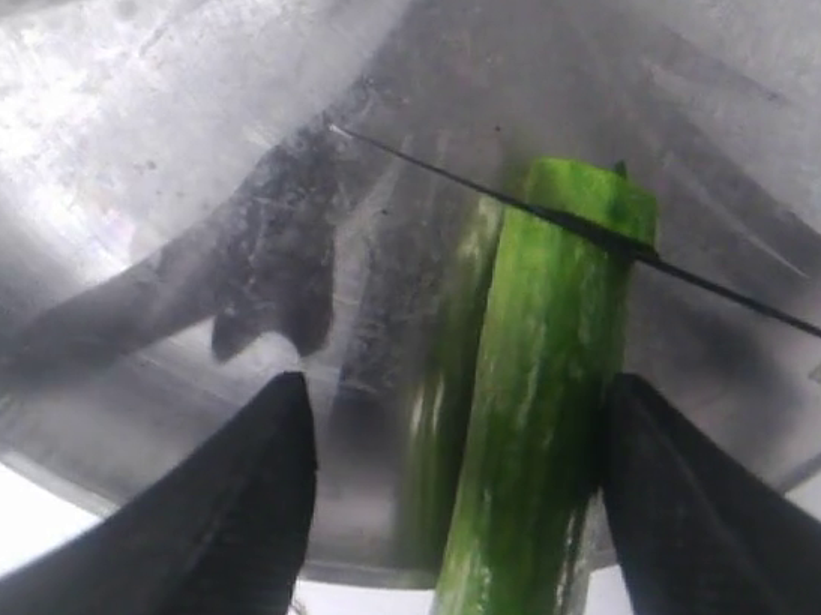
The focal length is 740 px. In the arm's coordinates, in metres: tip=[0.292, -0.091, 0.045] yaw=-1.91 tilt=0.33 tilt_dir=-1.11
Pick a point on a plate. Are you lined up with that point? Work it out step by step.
Plate: at (167, 99)
Spot straight below the gripper: (441, 397)
Error right in the picture ≈ -0.044 m
Error up in the picture ≈ 0.052 m
Picture right, in the arm's axes = (cos(yaw), sin(yaw)) = (cos(-1.91), sin(-1.91)) = (-0.333, -0.943)
Picture up, in the arm's axes = (-sin(yaw), cos(yaw)) = (0.943, -0.333)
Move = error right * picture right + error up * picture up = -0.044 * (-0.333, -0.943) + 0.052 * (0.943, -0.333) = (0.064, 0.024) m
Goal = tip + move = (0.292, -0.091) + (0.064, 0.024) = (0.356, -0.067) m
Length of the move = sqrt(0.064^2 + 0.024^2) = 0.068 m
Lined up (within 0.02 m)? 0.068 >= 0.02, so no
